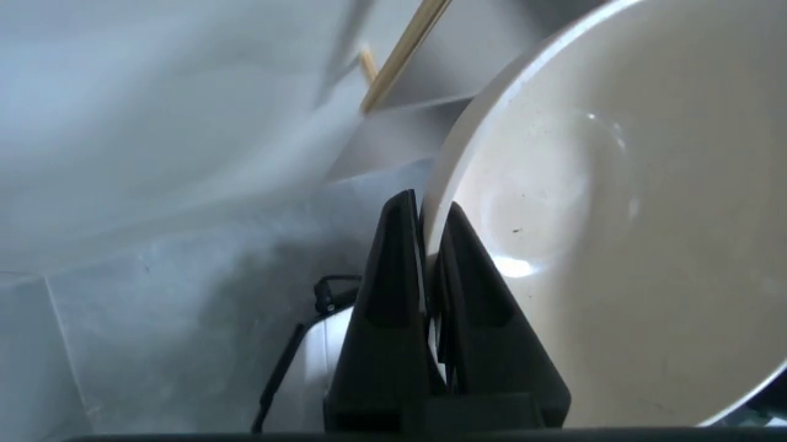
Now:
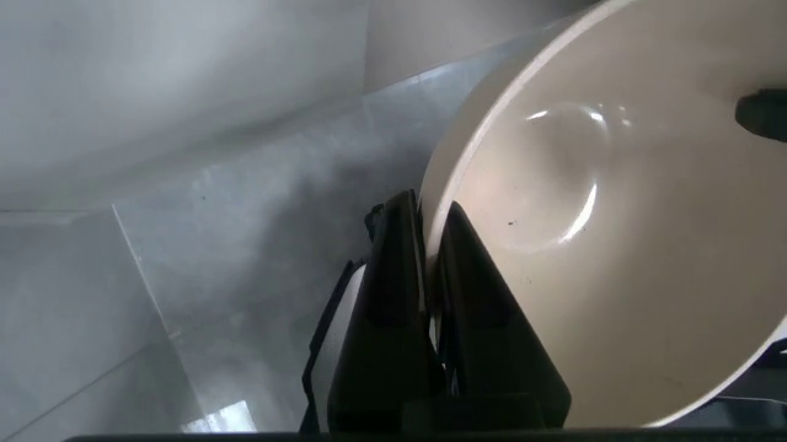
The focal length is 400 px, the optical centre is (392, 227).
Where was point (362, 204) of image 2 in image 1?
[300, 282]
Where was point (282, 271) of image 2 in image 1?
[218, 341]
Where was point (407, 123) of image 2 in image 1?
[340, 213]
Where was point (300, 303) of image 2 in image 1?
[233, 373]
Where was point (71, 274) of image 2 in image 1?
[4, 339]
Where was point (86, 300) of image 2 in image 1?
[15, 367]
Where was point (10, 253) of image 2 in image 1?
out of view
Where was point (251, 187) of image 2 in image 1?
[196, 260]
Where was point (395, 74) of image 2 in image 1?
[341, 176]
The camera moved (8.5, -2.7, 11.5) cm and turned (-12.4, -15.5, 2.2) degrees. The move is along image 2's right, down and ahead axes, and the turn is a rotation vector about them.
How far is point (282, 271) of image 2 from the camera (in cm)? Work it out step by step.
Same point in image 1: (218, 341)
Lens distortion: small
With the camera's turn undone = (218, 341) rotated by (12.4, 15.5, -2.2) degrees = (342, 250)
Disparity in x = 342 - 282 = 60 px
Pixels from centre = 342 - 392 = -50 px
Depth = (focal length * move right - pixels from centre * move ahead) / disparity = (400 * 8.5 - (-50) * 11.5) / 60 = (3400 - (-575)) / 60 = 3975 / 60 = 66.2 cm
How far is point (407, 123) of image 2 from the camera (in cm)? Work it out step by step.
Same point in image 1: (340, 213)
Lens distortion: small
With the camera's turn undone = (340, 213) rotated by (12.4, 15.5, -2.2) degrees = (447, 124)
Disparity in x = 447 - 407 = 40 px
Pixels from centre = 447 - 392 = 55 px
Depth = (focal length * move right - pixels from centre * move ahead) / disparity = (400 * 8.5 - 55 * 11.5) / 40 = (3400 - 632.5) / 40 = 2767.5 / 40 = 69.2 cm
